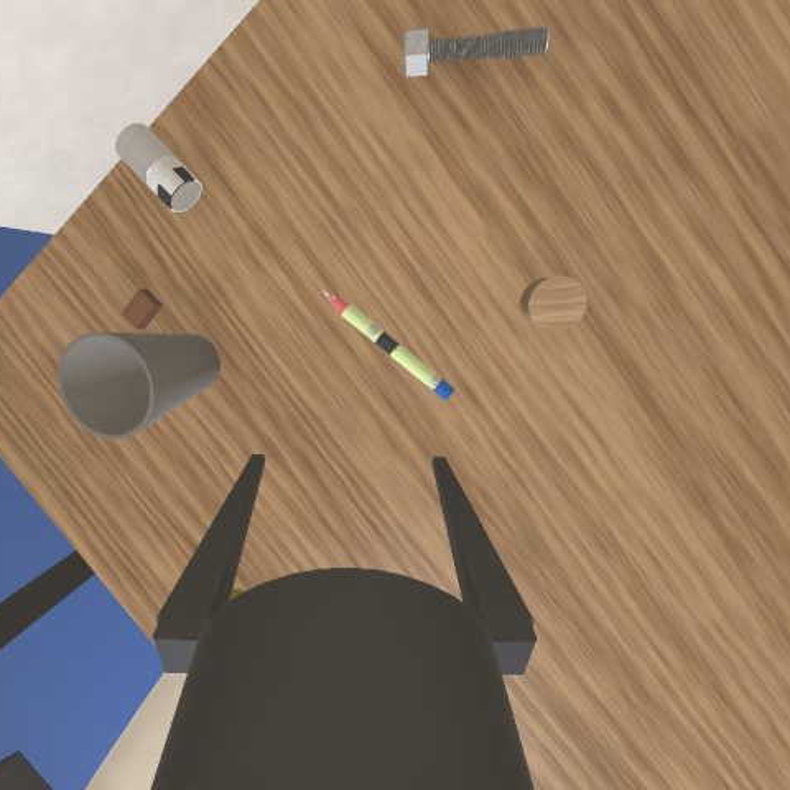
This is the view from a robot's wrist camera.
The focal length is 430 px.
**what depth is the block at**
39.0 centimeters

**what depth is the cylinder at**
29.7 centimeters

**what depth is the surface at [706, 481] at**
34.0 centimeters

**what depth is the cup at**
35.1 centimeters

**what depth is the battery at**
33.6 centimeters

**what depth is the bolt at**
29.2 centimeters

